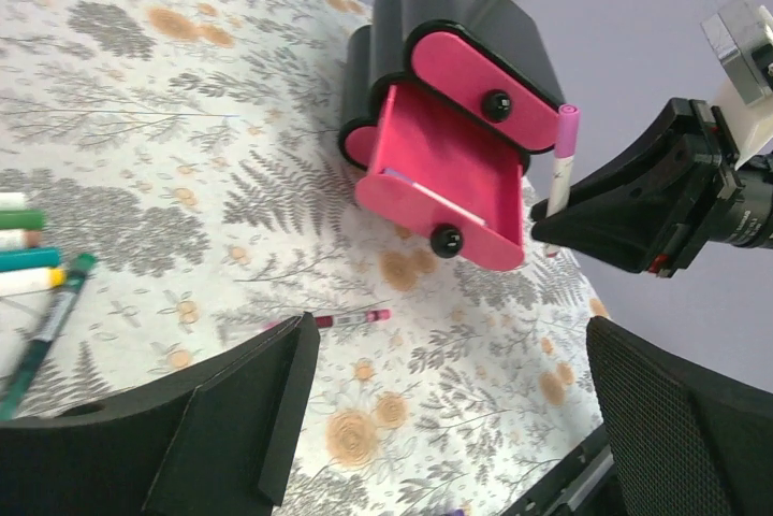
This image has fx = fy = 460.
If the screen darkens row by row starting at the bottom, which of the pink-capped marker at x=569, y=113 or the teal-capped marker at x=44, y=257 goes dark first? the teal-capped marker
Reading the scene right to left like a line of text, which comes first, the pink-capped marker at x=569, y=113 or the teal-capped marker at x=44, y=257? the pink-capped marker
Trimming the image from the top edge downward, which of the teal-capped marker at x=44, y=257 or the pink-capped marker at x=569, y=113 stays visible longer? the teal-capped marker
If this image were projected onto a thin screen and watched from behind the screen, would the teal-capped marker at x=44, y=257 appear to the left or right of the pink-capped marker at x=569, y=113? right
